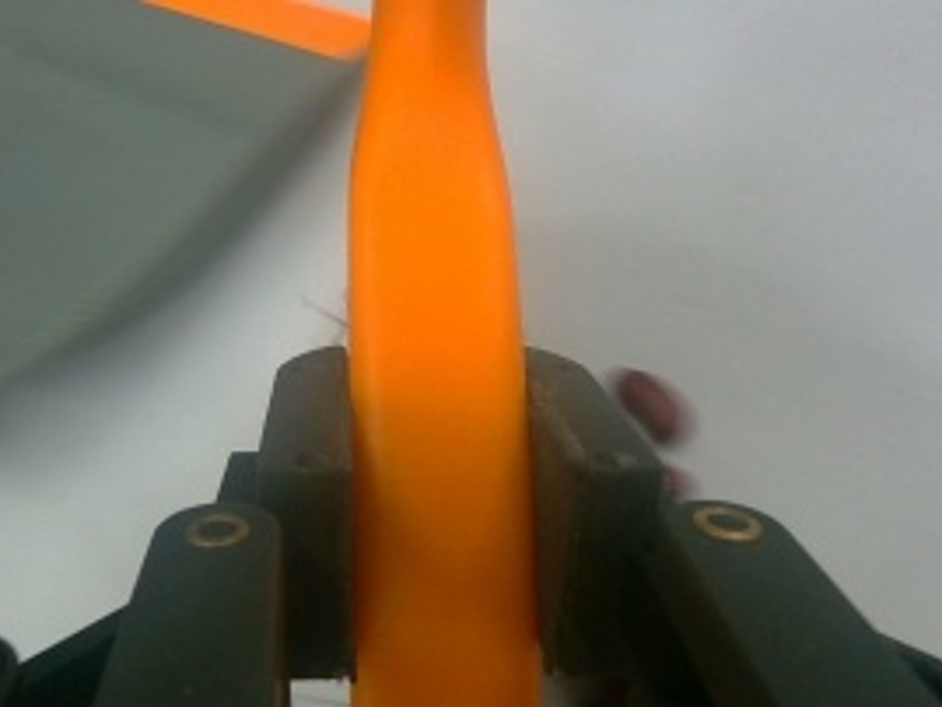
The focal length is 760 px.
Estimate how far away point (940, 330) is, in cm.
13.4
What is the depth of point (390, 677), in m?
0.076
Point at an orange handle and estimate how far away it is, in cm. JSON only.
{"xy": [446, 694], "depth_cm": 7.5}
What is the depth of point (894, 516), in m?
0.129
